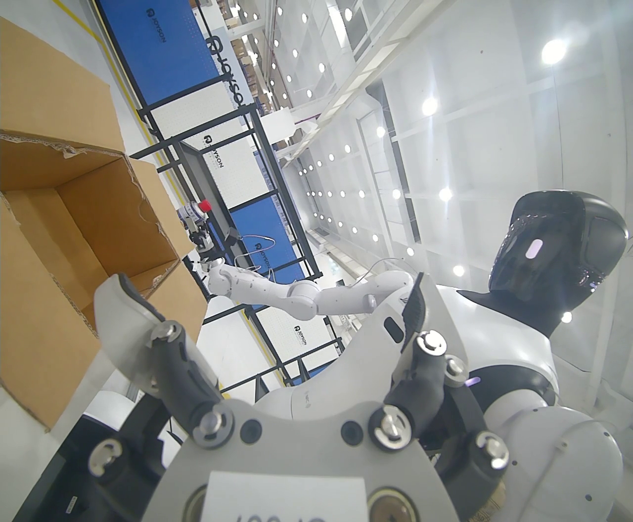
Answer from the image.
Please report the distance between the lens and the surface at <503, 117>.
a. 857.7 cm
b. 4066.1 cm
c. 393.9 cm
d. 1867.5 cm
c
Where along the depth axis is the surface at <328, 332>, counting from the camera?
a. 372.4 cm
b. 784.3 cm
a
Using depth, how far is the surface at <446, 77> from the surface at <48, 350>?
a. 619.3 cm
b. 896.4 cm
a
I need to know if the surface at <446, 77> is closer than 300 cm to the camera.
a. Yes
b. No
b
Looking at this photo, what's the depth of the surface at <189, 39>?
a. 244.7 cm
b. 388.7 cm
a
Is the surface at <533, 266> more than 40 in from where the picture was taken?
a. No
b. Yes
a
